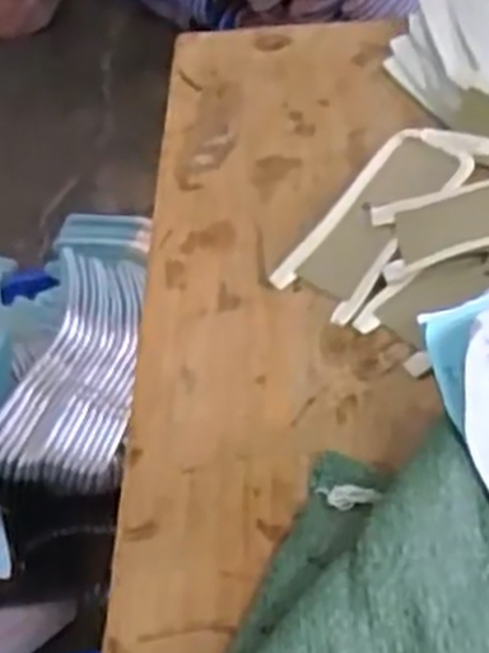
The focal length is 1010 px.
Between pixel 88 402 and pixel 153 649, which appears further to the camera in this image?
pixel 88 402

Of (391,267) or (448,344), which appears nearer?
(448,344)

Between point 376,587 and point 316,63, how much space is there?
1.183 feet

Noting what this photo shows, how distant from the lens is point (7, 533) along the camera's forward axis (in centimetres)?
90.6

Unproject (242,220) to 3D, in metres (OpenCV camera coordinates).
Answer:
(-0.001, -0.055, 0.539)

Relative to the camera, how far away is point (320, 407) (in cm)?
45.8

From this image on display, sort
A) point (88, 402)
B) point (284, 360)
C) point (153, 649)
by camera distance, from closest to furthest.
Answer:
point (153, 649) → point (284, 360) → point (88, 402)

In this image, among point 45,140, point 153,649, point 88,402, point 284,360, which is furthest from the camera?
point 45,140

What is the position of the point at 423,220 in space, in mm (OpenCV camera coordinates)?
(89, -52, 502)

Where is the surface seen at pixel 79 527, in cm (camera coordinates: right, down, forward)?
(-15.3, 18.8, 94.4)

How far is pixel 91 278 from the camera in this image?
997mm

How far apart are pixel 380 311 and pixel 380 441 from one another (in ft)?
0.240

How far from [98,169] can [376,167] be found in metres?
1.182

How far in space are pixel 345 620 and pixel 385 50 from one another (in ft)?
1.255

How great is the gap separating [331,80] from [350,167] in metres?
0.080

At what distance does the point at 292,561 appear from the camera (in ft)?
1.319

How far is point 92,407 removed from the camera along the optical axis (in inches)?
36.07

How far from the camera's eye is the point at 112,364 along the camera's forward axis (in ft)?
3.067

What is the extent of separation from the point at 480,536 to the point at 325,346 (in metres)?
0.133

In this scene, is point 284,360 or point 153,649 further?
point 284,360

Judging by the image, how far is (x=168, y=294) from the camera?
0.512 m

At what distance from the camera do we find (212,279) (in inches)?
20.28

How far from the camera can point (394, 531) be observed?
1.225 ft
